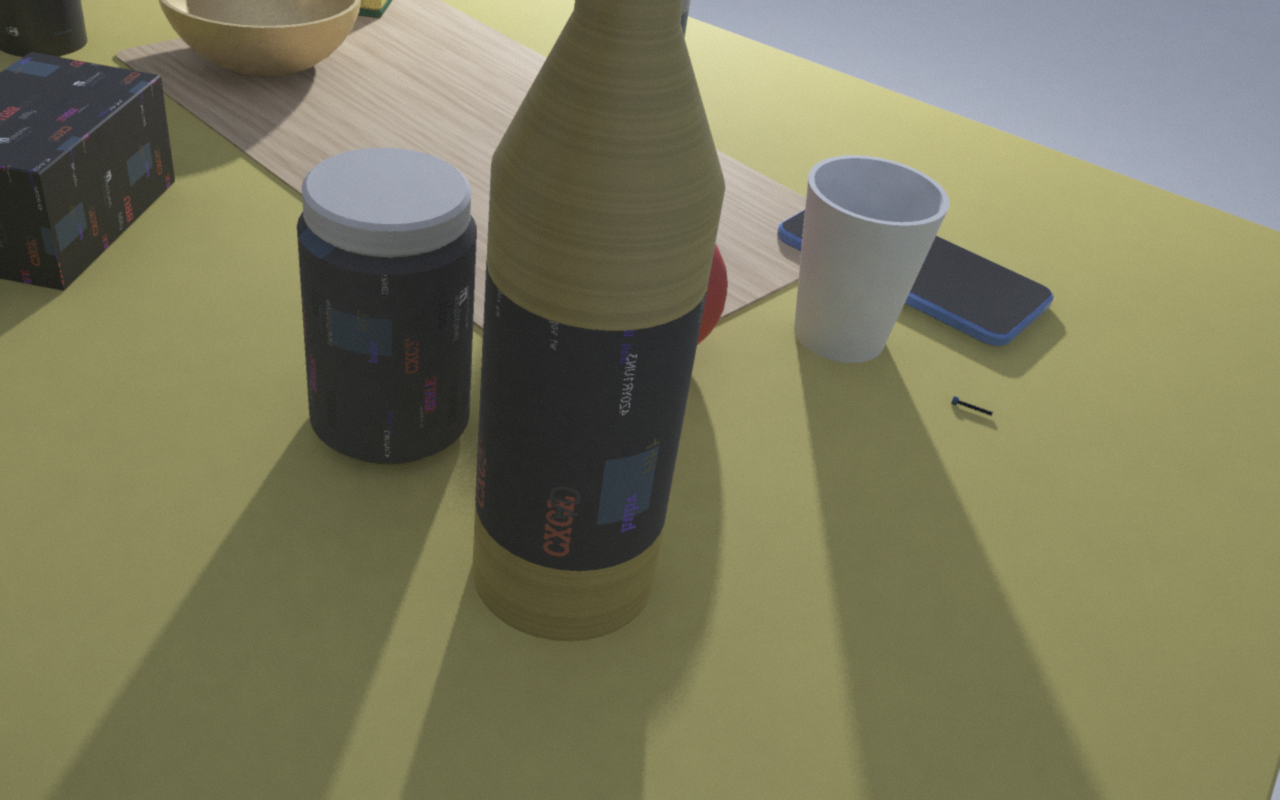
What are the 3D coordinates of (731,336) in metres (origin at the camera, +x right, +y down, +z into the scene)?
(0.050, -0.035, 0.651)

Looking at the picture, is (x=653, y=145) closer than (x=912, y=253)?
Yes

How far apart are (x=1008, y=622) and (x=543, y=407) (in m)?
0.235

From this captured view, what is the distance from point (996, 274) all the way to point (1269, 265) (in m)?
0.215

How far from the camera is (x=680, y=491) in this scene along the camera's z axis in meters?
0.548

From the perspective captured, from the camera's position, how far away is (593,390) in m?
0.394

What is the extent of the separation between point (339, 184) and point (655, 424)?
0.562ft

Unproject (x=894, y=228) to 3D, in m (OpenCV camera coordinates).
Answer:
(0.124, -0.083, 0.581)

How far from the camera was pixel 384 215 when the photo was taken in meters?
0.466

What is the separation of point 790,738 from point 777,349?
0.252m

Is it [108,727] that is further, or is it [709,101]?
[709,101]

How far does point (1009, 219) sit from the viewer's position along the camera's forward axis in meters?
0.798

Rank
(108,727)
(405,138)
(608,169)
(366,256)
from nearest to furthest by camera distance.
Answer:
(608,169) < (108,727) < (366,256) < (405,138)

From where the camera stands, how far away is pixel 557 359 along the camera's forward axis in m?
0.388

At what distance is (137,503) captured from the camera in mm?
502

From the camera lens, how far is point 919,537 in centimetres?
54.2

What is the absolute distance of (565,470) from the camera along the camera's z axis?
1.363 feet
